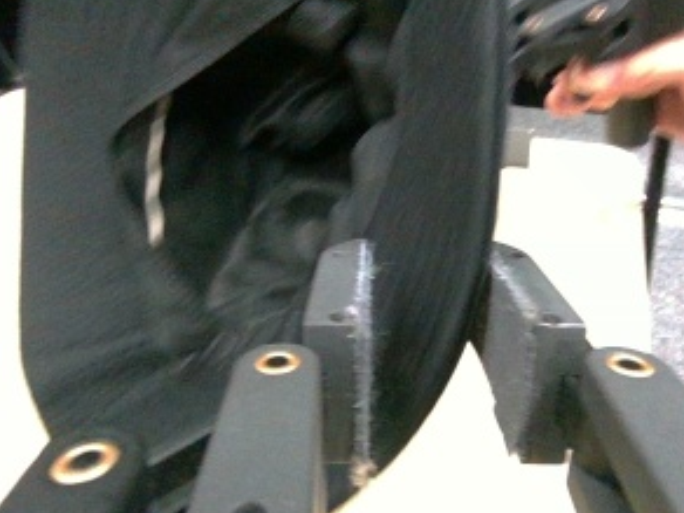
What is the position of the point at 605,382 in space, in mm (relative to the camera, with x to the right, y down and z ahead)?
(34, 16, 63)

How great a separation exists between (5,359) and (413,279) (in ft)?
0.939

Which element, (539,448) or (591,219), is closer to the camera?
(539,448)

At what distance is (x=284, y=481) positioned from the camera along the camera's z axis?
2.01 inches

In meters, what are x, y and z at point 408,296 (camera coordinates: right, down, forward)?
(0.014, 0.008, 0.107)

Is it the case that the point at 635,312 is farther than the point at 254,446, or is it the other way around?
the point at 635,312

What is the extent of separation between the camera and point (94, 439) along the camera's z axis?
63 millimetres

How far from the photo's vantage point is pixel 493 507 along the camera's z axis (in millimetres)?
210

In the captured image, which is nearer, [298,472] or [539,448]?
[298,472]

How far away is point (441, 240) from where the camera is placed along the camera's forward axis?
10.0 centimetres

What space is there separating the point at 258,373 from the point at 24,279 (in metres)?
0.169

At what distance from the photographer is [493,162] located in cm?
9.1

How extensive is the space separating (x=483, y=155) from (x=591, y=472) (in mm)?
54

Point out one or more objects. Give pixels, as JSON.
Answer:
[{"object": "cap", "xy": [235, 146]}]

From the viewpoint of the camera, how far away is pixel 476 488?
216 mm

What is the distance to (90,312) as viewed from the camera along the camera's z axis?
0.668ft

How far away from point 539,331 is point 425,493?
6.73 inches

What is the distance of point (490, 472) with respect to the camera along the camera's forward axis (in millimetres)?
220
